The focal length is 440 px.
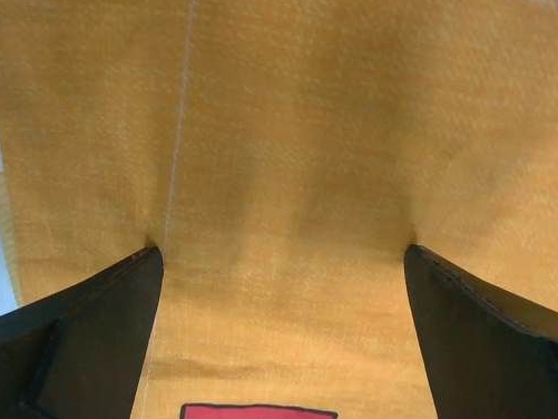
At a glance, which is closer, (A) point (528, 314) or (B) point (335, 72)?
(A) point (528, 314)

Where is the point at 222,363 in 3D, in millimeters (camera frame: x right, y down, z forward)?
(-24, 66, 186)

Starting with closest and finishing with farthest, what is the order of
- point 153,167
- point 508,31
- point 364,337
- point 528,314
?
1. point 528,314
2. point 508,31
3. point 153,167
4. point 364,337

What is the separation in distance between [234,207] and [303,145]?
0.030m

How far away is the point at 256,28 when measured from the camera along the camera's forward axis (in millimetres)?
104

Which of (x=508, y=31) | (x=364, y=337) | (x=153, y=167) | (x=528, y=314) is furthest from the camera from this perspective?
(x=364, y=337)

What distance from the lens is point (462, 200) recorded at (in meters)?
0.138

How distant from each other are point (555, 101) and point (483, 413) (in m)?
0.084

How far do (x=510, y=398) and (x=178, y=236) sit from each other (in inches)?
4.01

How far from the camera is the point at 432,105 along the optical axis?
0.118 m

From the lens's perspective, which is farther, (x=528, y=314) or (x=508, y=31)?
(x=508, y=31)

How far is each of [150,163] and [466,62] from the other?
0.296 feet

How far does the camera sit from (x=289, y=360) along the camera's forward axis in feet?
0.611

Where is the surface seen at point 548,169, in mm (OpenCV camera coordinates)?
(82, -12, 132)

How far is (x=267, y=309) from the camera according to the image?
16.6 cm

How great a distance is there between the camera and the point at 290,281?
157mm

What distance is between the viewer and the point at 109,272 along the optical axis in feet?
0.385

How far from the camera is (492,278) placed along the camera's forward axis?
16.0cm

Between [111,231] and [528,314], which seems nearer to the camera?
[528,314]

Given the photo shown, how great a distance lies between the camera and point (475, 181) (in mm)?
133

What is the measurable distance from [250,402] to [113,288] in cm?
12.4

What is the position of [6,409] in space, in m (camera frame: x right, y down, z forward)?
(-0.043, 0.031, 0.068)

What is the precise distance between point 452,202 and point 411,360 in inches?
3.34
